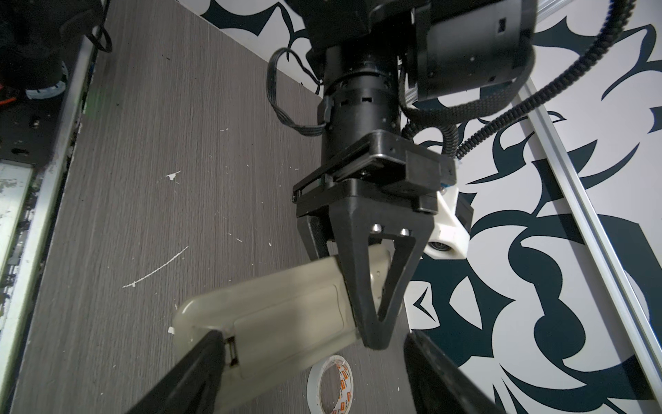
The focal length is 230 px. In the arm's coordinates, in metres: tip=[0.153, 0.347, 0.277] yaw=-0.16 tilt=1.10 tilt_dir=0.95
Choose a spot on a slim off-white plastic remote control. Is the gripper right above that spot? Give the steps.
Slim off-white plastic remote control: pixel (280, 314)
Spot straight below the gripper: (281, 341)
Gap right in the image ≈ -0.003 m
Gap up in the image ≈ 0.011 m
Image right, in the arm's axes = (cos(yaw), sin(yaw)) = (cos(-0.16), sin(-0.16)) = (0.987, -0.159)
Image up, in the arm's axes = (-sin(yaw), cos(yaw)) = (0.159, 0.987)
Move = gap right * image right + gap up * image up = -0.003 * (0.987, -0.159) + 0.011 * (0.159, 0.987) = (-0.001, 0.011) m
Target = tip + move = (0.153, 0.347) + (-0.001, 0.011) = (0.152, 0.358) m
Length of the move = sqrt((-0.001)^2 + 0.011^2) = 0.011 m
Lined up (within 0.02 m)? 0.011 < 0.02, so yes
